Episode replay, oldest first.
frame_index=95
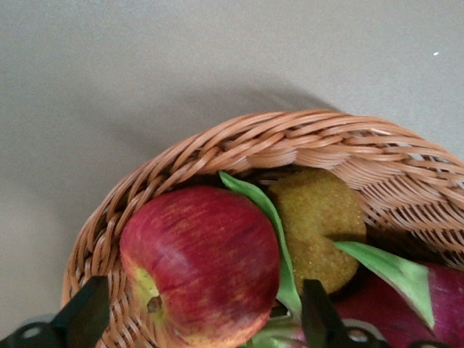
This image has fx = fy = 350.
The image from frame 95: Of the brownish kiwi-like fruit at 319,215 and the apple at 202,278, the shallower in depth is the apple.
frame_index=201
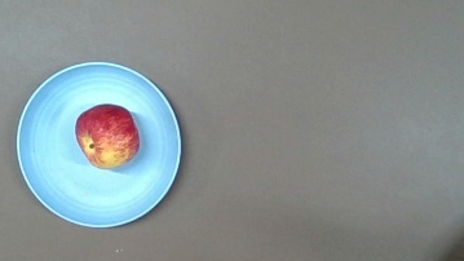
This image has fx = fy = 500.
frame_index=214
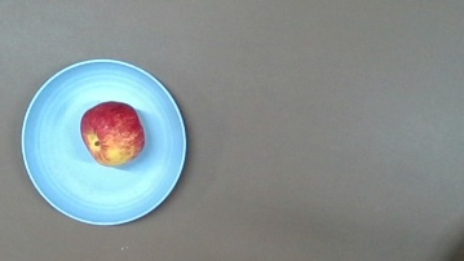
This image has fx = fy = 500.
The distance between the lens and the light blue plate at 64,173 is sixty-two centimetres.
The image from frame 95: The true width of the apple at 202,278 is six centimetres.
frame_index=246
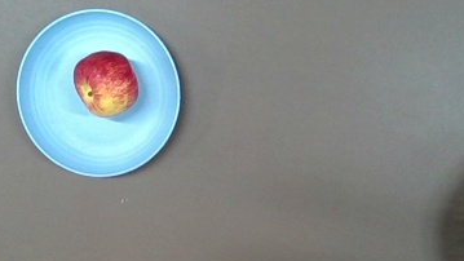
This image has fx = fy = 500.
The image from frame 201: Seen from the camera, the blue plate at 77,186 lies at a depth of sixty-three centimetres.
